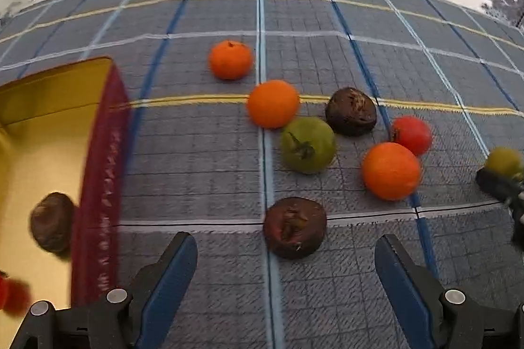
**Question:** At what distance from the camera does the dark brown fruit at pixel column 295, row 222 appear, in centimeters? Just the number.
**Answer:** 15.2

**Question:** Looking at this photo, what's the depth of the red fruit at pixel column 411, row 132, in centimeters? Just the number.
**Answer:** 19.5

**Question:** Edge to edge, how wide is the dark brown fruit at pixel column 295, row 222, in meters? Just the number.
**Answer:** 0.035

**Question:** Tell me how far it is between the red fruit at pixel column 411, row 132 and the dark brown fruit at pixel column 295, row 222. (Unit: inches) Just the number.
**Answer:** 4.3

